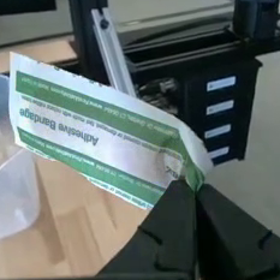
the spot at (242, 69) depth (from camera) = 53 cm.
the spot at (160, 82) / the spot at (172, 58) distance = 4 cm.
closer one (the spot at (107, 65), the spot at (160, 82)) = The spot at (107, 65).
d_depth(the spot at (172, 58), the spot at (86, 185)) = 15 cm.
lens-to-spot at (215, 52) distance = 52 cm.
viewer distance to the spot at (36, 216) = 34 cm.
